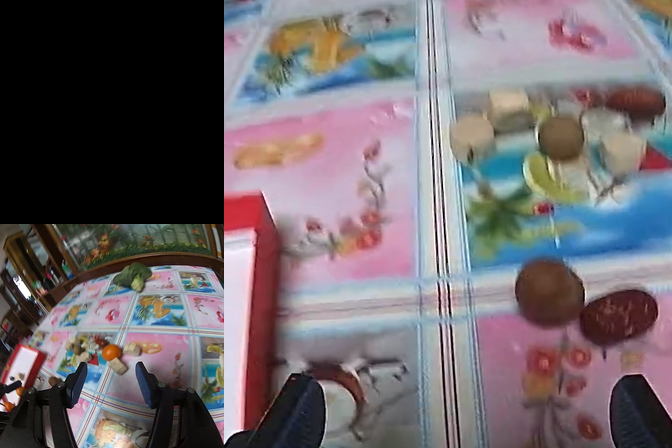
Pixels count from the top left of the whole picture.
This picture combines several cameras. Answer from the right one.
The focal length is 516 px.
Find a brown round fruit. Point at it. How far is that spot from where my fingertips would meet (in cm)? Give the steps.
Where the fingertips would meet: pixel (467, 380), depth ≈ 13.1 cm
Brown round fruit: pixel (547, 294), depth ≈ 17.9 cm
Ahead = object depth - fingertip depth = 17.9 - 13.1 = 4.8 cm
Right of the fingertips ≈ 2.8 cm
Down from the fingertips ≈ -1.8 cm
Total distance = √(ahead² + right² + down²) = √(4.8² + 2.8² + (-1.8)²) = 5.8 cm
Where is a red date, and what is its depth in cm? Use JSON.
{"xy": [621, 314], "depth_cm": 18.4}
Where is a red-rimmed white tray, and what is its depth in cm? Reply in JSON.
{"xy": [258, 317], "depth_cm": 17.6}
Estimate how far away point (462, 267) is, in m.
0.21
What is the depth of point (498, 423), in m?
0.17
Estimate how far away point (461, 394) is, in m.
0.17
